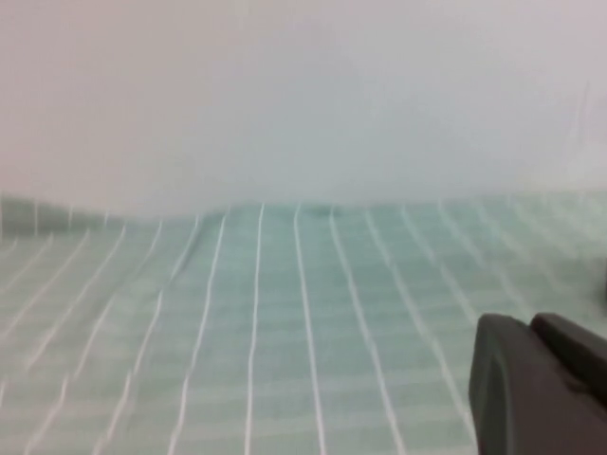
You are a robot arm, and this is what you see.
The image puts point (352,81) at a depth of 71.5 cm.
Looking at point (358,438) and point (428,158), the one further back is point (428,158).
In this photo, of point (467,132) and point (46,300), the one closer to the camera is point (46,300).
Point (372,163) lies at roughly 76.2 cm from the camera.
